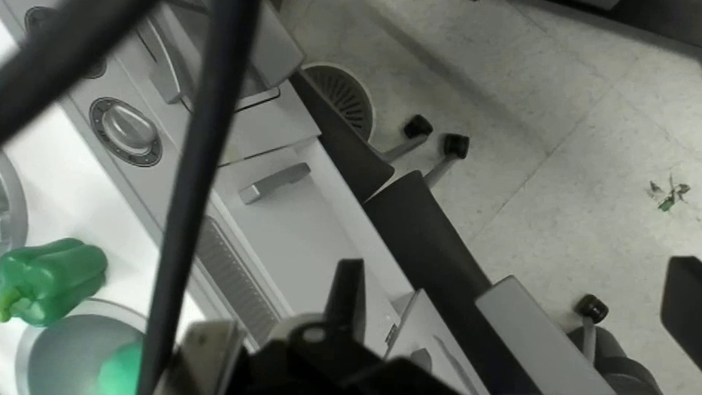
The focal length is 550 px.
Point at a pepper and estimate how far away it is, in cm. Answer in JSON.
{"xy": [48, 274], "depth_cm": 32.9}
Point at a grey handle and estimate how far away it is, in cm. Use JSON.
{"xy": [289, 174], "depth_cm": 54.7}
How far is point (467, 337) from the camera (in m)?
0.774
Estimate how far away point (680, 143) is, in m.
1.127
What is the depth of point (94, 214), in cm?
36.8
